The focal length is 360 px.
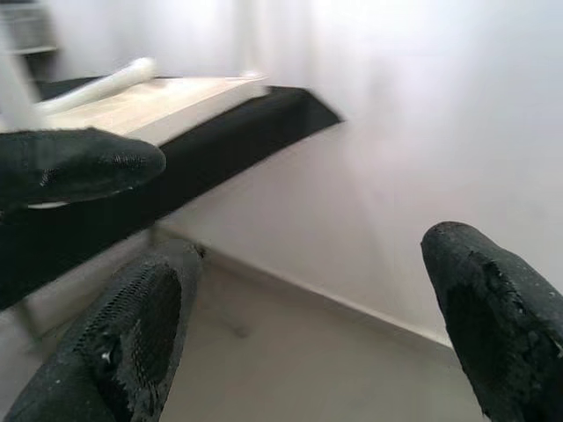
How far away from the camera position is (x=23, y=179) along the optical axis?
0.115m

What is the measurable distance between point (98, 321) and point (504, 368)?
74mm

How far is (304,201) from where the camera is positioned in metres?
0.893

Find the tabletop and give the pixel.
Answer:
(149, 101)

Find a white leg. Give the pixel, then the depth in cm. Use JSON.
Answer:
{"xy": [101, 83], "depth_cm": 68.1}

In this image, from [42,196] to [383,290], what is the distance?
2.796 feet

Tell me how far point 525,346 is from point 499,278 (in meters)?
0.013

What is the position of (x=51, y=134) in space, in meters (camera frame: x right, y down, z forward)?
(-0.080, -0.025, 0.123)

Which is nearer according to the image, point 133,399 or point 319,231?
point 133,399

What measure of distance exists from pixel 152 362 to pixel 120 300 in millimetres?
14

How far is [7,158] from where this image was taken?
0.113 metres

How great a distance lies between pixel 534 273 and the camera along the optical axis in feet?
0.225

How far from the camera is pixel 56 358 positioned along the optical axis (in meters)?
0.061

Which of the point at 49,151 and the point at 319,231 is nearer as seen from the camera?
the point at 49,151

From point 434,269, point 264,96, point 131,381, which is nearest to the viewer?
point 131,381

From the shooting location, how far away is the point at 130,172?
0.138 m

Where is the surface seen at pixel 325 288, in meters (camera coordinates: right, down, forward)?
(0.124, 0.229, 0.999)

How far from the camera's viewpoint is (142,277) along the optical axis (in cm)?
7.4

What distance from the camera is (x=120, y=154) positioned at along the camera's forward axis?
13.7cm
